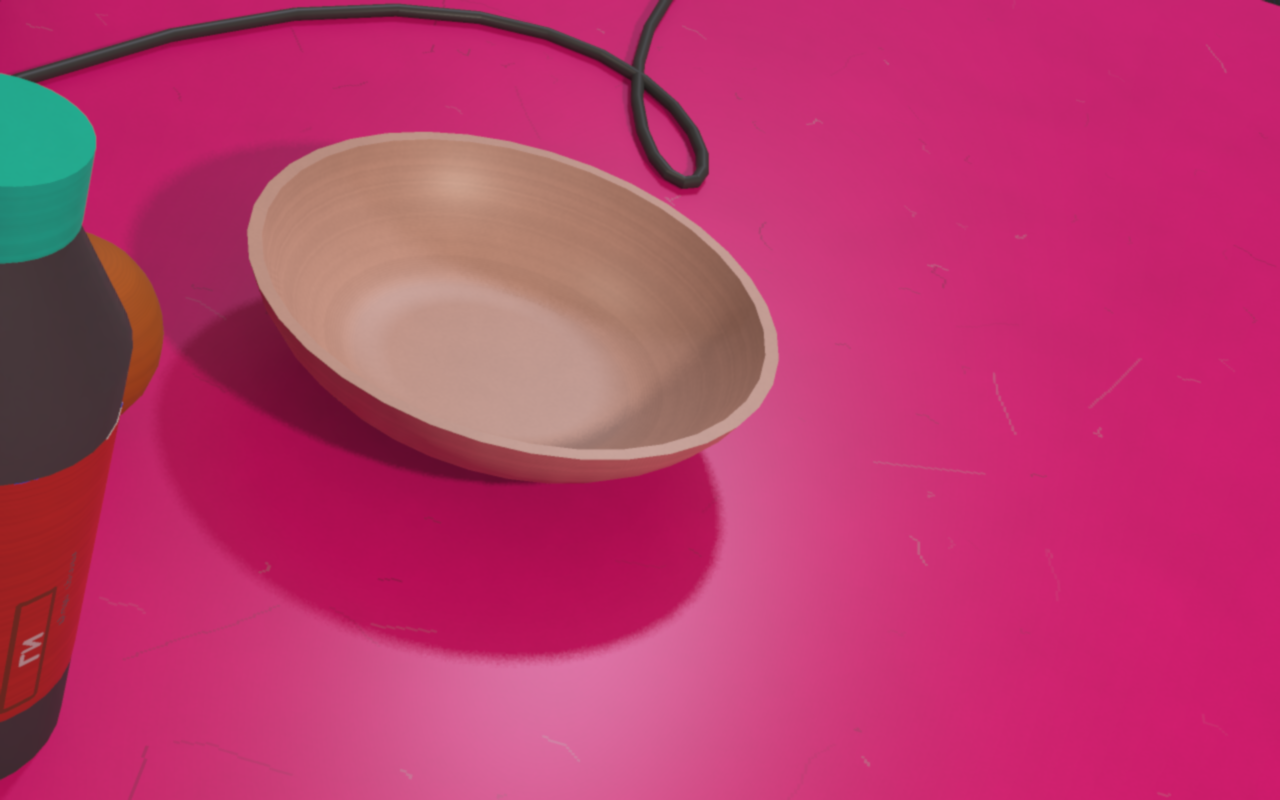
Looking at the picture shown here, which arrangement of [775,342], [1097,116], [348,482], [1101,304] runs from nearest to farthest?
[348,482] → [775,342] → [1101,304] → [1097,116]

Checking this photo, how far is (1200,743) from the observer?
48.1 cm

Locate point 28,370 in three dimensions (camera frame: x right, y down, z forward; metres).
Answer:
(-0.087, -0.004, 0.334)

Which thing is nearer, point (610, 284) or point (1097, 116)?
point (610, 284)

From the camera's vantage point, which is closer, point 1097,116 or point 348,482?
point 348,482

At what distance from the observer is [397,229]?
1.730ft

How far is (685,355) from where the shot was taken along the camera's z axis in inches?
20.46

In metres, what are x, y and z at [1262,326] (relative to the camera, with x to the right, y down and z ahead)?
(0.168, -0.020, 0.631)

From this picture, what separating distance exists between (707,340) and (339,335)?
82 mm

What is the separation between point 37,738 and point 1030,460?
0.253 meters

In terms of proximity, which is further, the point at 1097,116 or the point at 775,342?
the point at 1097,116

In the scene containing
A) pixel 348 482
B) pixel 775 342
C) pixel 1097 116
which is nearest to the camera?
pixel 348 482

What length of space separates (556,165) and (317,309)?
0.240 feet

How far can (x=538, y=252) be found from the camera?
0.538 metres

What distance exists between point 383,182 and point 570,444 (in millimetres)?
79

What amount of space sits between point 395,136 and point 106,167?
6.7cm

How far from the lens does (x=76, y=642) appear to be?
0.413m

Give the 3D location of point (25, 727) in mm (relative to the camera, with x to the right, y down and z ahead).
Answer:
(-100, 53, 380)

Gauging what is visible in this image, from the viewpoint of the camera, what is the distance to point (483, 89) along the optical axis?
612mm

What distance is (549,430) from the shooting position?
495 mm

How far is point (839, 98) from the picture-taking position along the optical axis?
2.188ft

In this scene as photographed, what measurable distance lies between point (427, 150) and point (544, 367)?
0.059m

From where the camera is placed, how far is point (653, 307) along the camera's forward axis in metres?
0.531
